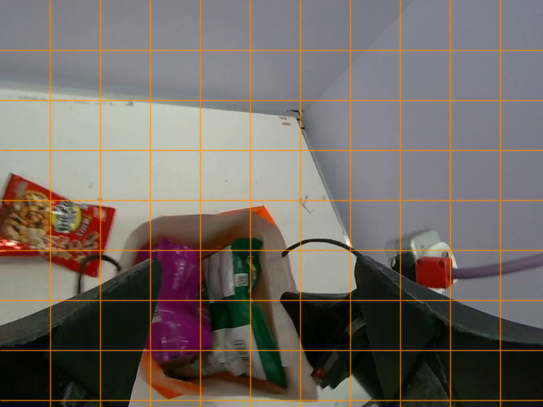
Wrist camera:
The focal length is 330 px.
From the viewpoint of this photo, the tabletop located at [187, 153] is 67 cm away.
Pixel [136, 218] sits 56 cm from the camera.
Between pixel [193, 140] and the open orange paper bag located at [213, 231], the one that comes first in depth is the open orange paper bag located at [213, 231].
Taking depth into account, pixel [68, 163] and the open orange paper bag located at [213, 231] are 32 cm apart.
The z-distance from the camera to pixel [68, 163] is 53 cm.
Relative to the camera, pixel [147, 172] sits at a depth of 61 cm.
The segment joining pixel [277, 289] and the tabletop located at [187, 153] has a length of 41 cm.
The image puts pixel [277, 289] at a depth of 37 cm.
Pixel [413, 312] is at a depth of 9 cm.
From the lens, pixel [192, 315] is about 36 cm away.
